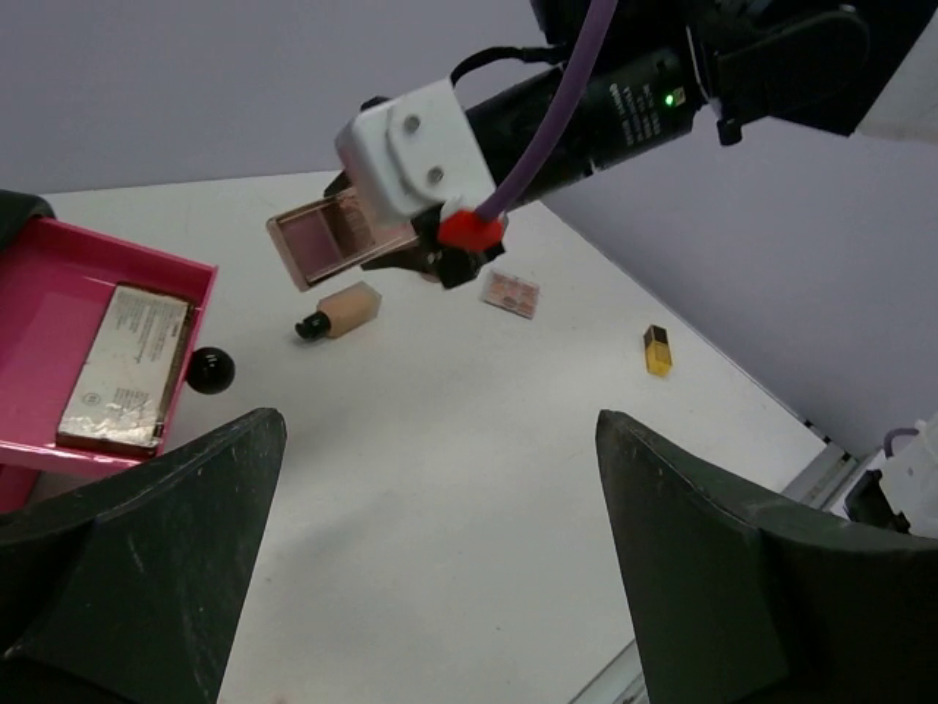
For alignment with the open pink drawer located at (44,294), would you move the gripper left or right?
Answer:
Left.
How far are the gripper fingertips from the pale palette?
Answer:
28.0 centimeters.
How far laterally do the gripper fingers have to travel to be aligned with the black round knob?
Answer:
Left by 14.9 centimeters.
How deep is the black round knob relative to the fingertips, in the gripper's pointing direction?
Answer:
13.6 centimeters.
Find the depth of the open pink drawer.
Answer:
36.2 centimeters.
